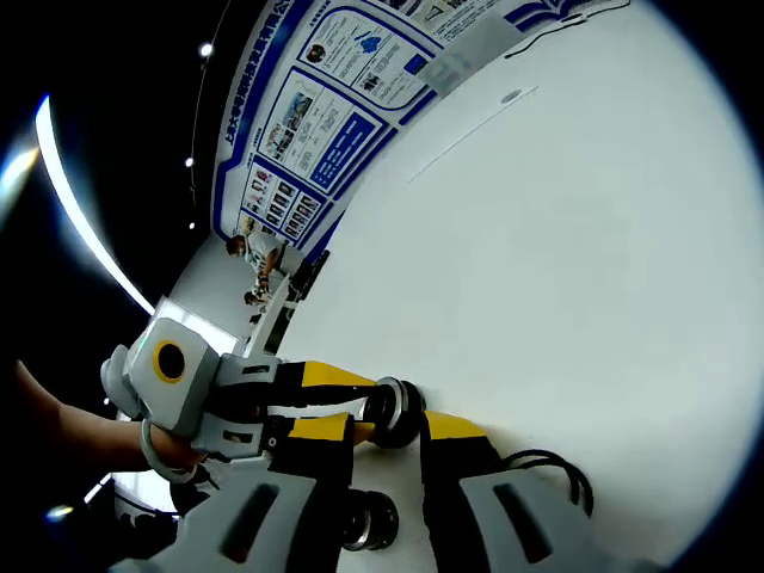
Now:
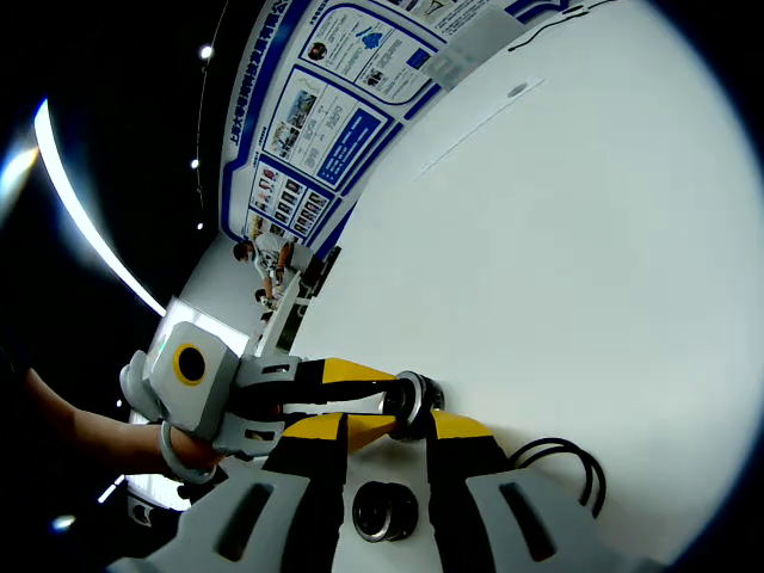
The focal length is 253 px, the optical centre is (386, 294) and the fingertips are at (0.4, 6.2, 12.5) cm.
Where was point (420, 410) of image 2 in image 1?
[400, 417]
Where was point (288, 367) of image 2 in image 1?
[268, 368]
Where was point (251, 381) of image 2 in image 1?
[231, 381]
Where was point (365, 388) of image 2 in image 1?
[346, 393]
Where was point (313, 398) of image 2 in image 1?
[292, 400]
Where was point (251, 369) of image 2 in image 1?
[231, 369]
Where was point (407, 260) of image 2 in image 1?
[392, 266]
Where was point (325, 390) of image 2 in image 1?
[304, 394]
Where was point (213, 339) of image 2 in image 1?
[193, 336]
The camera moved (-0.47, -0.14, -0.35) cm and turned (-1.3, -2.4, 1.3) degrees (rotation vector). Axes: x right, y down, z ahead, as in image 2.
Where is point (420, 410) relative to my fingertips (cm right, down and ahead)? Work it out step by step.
Same point in image 1: (400, 417)
Lens distortion: small
Corrected for the turn = (400, 417) rotated by (1.3, 2.4, -1.3) degrees = (413, 410)
Shift in x = 413 − 420 = -7 px, too small to triangulate
Depth ≈ 12.7 cm
Right of the camera ≈ 1.8 cm
Down from the camera ≈ 6.4 cm
From the fingertips = (right, down, depth) − fingertips = (1.8, 6.4, 12.7) − (0.4, 6.2, 12.5) = (1.4, 0.2, 0.2) cm
Between the fingers? yes
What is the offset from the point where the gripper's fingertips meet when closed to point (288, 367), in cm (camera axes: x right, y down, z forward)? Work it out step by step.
Same point in image 1: (268, 368)
Lens distortion: too large to triangulate
Depth ≈ 16.5 cm
Right of the camera ≈ -7.0 cm
Down from the camera ≈ 5.2 cm
From the fingertips = (right, down, depth) − fingertips = (-7.0, 5.2, 16.5) − (0.4, 6.2, 12.5) = (-7.4, -1.0, 4.0) cm
Between the fingers? no
